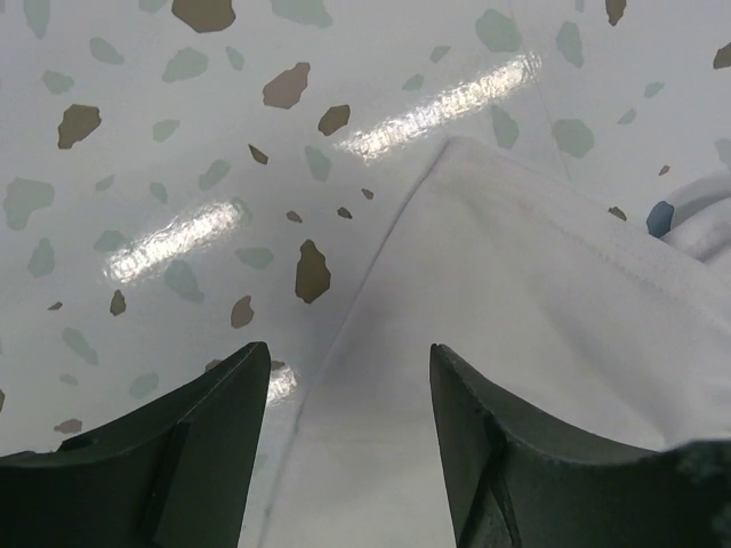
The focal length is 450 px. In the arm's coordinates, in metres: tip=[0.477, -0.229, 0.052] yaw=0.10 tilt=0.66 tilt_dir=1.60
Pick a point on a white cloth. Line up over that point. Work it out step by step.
White cloth: pixel (579, 313)
Where the gripper would land: (346, 320)
Gap right in the picture ≈ 0.102 m
Gap up in the picture ≈ 0.001 m
Picture right, in the arm's axes = (cos(yaw), sin(yaw)) = (cos(0.10), sin(0.10)) = (0.995, 0.100)
Picture up, in the arm's axes = (-sin(yaw), cos(yaw)) = (-0.100, 0.995)
Move = gap right × picture right + gap up × picture up = 0.102 × (0.995, 0.100) + 0.001 × (-0.100, 0.995) = (0.101, 0.011) m
New position = tip + move = (0.477, -0.229) + (0.101, 0.011) = (0.578, -0.218) m
Distance to move = √(0.101² + 0.011²) = 0.102 m
Lined up before moving (within 0.02 m)? 0.102 ≥ 0.02, so no
